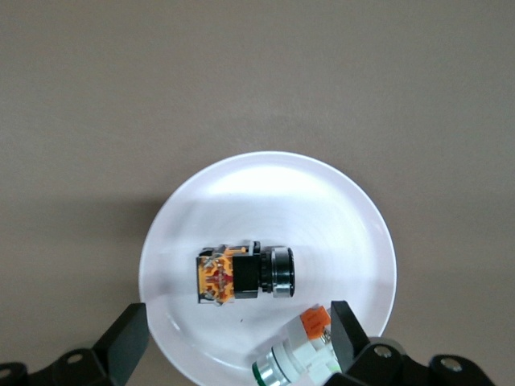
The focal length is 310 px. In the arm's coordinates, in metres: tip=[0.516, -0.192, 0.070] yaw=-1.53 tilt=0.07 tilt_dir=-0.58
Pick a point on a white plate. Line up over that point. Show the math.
White plate: at (269, 197)
Spot straight below the gripper: (239, 278)
Error right in the image ~ 0.023 m
Error up in the image ~ 0.053 m
Image right, in the arm's axes = (cos(yaw), sin(yaw)) = (cos(-1.53), sin(-1.53)) = (0.041, -0.999)
Image up, in the arm's axes = (-sin(yaw), cos(yaw)) = (0.999, 0.041)
Move = error right * image right + error up * image up = 0.023 * (0.041, -0.999) + 0.053 * (0.999, 0.041) = (0.054, -0.021) m
Goal = tip + move = (0.516, -0.192) + (0.054, -0.021) = (0.570, -0.213) m
Length of the move = sqrt(0.054**2 + (-0.021)**2) = 0.058 m
Lined up before the move (within 0.02 m)? 0.058 >= 0.02, so no
